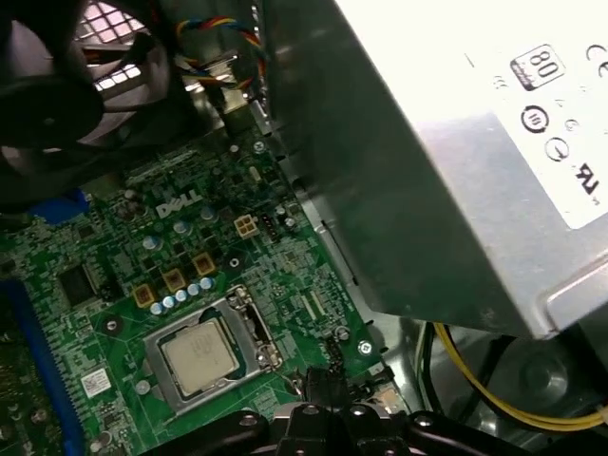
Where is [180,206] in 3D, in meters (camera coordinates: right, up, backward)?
(-0.073, 0.015, -0.221)

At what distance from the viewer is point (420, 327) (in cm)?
22.3

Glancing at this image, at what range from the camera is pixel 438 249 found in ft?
0.33

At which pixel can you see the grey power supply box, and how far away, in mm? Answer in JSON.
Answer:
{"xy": [446, 161], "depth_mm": 82}

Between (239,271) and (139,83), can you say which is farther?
(239,271)

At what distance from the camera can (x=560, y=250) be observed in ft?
0.26

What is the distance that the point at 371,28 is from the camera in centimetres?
8.7

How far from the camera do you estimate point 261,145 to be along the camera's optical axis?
0.23 m

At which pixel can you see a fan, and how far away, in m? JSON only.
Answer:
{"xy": [57, 85], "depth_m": 0.115}

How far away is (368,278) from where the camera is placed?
0.20 m

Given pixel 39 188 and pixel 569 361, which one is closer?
pixel 39 188

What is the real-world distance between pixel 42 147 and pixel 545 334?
16.4 cm

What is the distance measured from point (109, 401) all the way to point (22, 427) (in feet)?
0.14

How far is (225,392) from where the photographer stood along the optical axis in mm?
202

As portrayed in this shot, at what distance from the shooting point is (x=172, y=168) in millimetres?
225

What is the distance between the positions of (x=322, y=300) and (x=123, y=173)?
139mm

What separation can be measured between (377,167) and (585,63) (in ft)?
0.18

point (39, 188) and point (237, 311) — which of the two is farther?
point (237, 311)

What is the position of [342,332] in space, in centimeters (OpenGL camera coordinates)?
(2.1, -5.5, -20.6)
